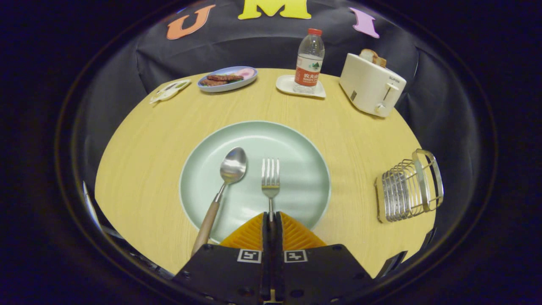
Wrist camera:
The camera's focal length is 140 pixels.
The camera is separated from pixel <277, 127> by 22.4 centimeters.
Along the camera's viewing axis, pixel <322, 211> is 14.5 centimeters out.
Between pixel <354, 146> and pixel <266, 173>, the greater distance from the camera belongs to pixel <354, 146>.
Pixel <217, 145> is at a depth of 21.2 centimeters.
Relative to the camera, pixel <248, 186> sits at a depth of 18.3 centimeters.
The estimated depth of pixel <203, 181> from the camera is 17.9 centimeters.
